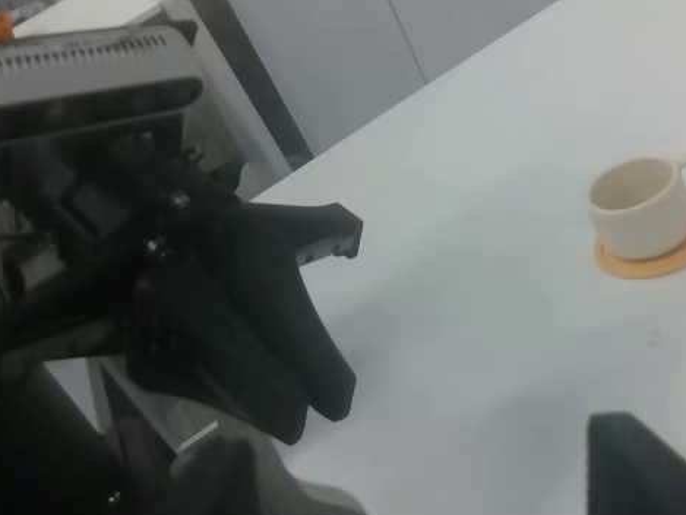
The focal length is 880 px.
Query: Find the depth of pixel x=587, y=416. (Unit: millimetres) Answer in JSON.
Result: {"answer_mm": 413}
Query: What is the direct line distance between pixel x=383, y=116 and pixel x=587, y=416? (Unit: millimetres) Answer in JSON.
Result: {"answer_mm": 447}
Query: In this picture, how far from the camera is pixel x=236, y=117? (Unit: millimetres) Answer in JSON.
Result: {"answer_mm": 1931}
Query: How far is pixel x=383, y=116 from where the picture was taken? (Unit: millimetres) Answer in JSON.
Result: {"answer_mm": 803}
Query: Assess if pixel x=584, y=303 is at a larger distance from the camera than pixel x=613, y=492. Answer in JSON.
Result: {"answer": true}
Query: Which sits in front relative to the camera, pixel x=177, y=236 or pixel x=470, y=22? Answer in JSON.
Result: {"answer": "pixel x=177, y=236"}
Query: What distance separates pixel x=613, y=492 from pixel x=236, y=117? (Unit: millimetres) Answer in JSON.
Result: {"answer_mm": 1874}
Query: Could you work out the distance between pixel x=584, y=303 and pixel x=470, y=22? (Unit: millimetres) Answer in JSON.
Result: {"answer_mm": 745}
